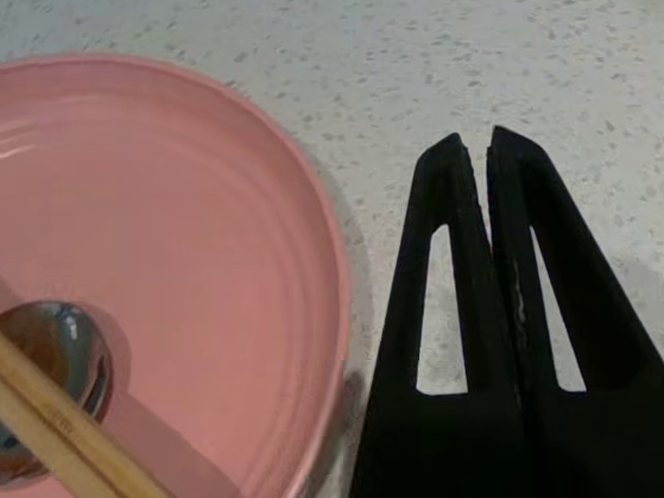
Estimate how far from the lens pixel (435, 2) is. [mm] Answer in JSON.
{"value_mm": 311}

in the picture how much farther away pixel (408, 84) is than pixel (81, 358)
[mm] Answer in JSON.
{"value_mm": 53}

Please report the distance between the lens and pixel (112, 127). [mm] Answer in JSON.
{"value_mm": 285}

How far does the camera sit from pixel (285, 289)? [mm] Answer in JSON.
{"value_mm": 243}

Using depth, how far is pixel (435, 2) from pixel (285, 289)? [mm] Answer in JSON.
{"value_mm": 144}

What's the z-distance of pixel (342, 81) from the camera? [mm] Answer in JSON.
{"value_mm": 296}

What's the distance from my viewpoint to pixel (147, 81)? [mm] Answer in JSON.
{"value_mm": 276}

